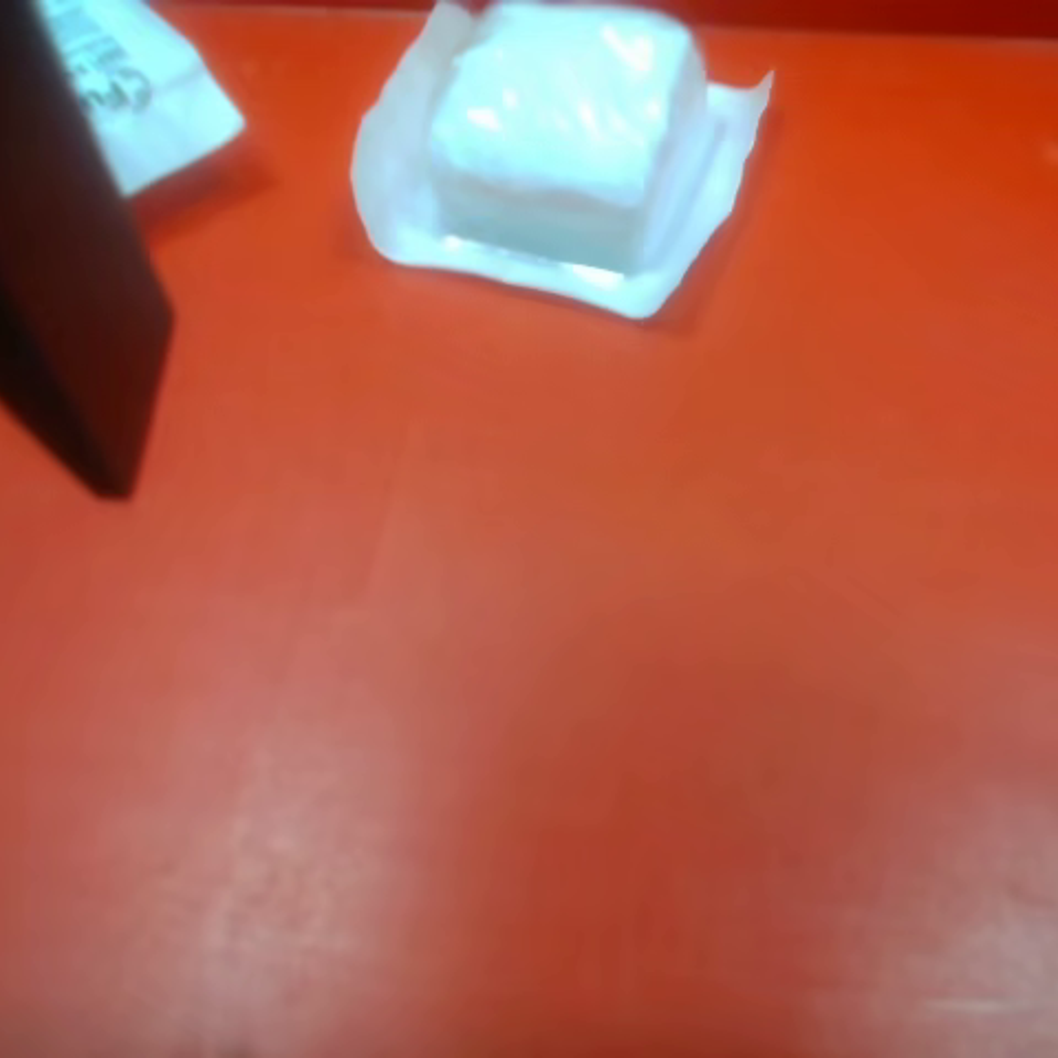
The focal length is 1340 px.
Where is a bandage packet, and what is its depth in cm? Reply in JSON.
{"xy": [552, 148], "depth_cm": 26.4}
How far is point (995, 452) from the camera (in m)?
0.254
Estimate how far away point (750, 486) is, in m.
0.251
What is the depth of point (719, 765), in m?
0.222
